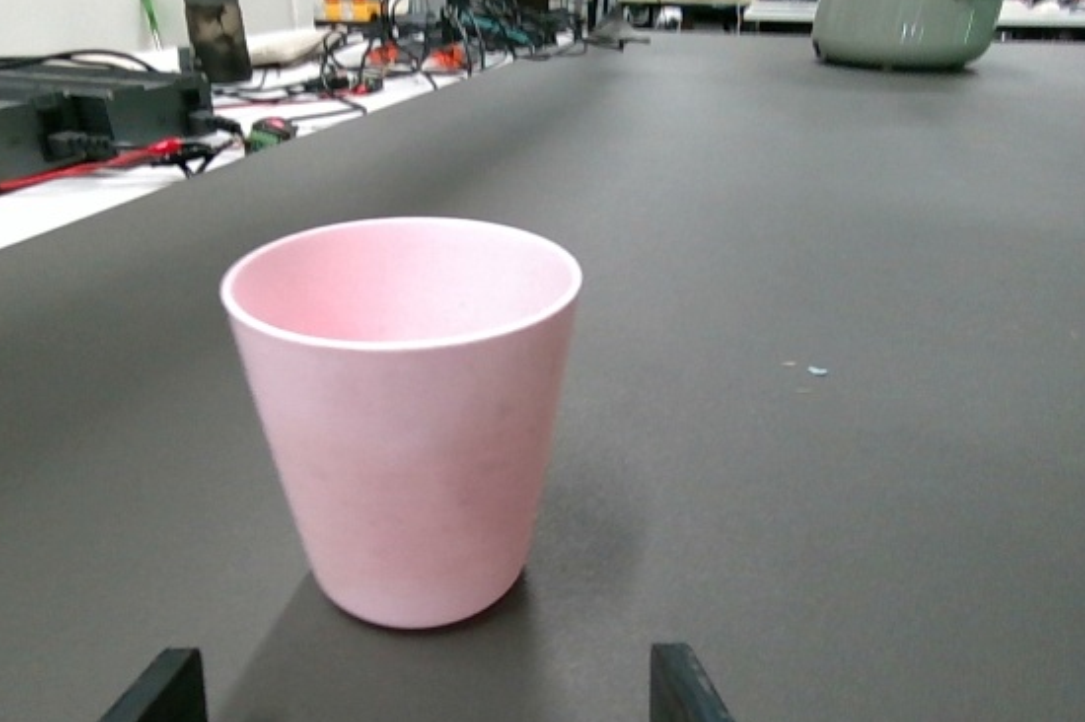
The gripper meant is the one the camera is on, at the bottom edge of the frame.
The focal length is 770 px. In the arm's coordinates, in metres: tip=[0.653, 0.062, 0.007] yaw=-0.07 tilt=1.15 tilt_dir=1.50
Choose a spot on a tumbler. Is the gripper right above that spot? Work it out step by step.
Tumbler: pixel (403, 434)
Spot straight below the gripper: (433, 708)
Error right in the picture ≈ -0.003 m
Error up in the picture ≈ 0.012 m
Picture right, in the arm's axes = (cos(yaw), sin(yaw)) = (cos(-0.07), sin(-0.07)) = (0.998, -0.070)
Picture up, in the arm's axes = (-sin(yaw), cos(yaw)) = (0.070, 0.998)
Move = error right × picture right + error up × picture up = -0.003 × (0.998, -0.070) + 0.012 × (0.070, 0.998) = (-0.002, 0.012) m
Goal = tip + move = (0.653, 0.062) + (-0.002, 0.012) = (0.651, 0.074) m
Distance to move = √((-0.002)² + 0.012²) = 0.012 m
Lined up (within 0.02 m)? 0.012 < 0.02, so yes
